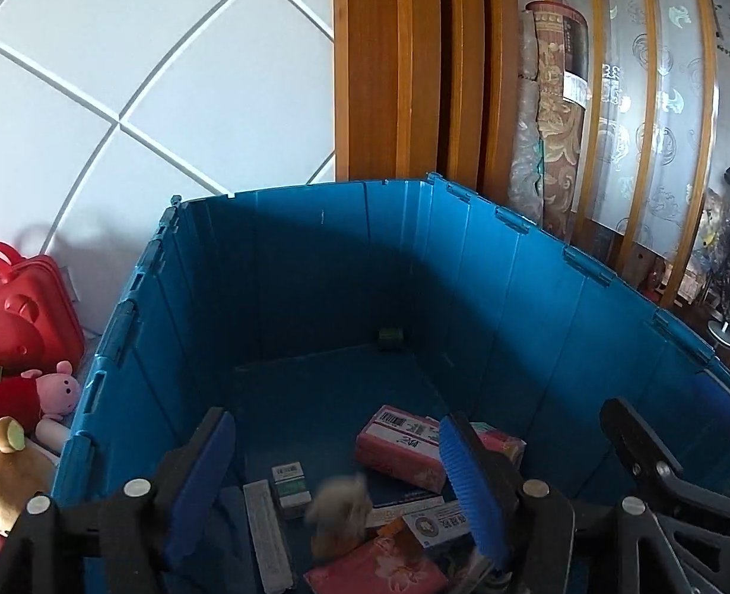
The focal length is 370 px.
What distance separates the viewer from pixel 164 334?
0.253 metres

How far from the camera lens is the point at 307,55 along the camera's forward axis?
2.086 feet

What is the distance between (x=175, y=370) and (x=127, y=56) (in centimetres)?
60.4

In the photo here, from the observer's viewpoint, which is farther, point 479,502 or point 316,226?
point 316,226

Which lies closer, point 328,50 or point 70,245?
point 70,245

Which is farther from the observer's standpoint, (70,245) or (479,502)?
(70,245)

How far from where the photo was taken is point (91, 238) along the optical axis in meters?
0.561

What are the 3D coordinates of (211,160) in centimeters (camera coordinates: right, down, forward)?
(-29.6, -27.6, 64.0)

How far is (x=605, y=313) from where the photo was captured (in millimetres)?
273

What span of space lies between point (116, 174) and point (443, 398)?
70.4cm

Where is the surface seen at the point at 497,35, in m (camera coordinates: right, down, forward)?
(0.336, -0.641, 0.682)

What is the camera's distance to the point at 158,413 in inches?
7.80

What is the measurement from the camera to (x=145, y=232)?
625 millimetres

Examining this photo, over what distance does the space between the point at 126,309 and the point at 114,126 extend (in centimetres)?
53.7

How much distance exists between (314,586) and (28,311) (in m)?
0.589

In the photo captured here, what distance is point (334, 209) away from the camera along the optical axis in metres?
0.533

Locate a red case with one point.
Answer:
[7, 323]

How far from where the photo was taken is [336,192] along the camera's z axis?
1.719 feet

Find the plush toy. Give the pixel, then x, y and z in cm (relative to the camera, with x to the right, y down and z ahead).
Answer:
[340, 513], at (-2.1, 22.2, 32.8)

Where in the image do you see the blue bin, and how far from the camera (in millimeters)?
(453,275), 506 millimeters
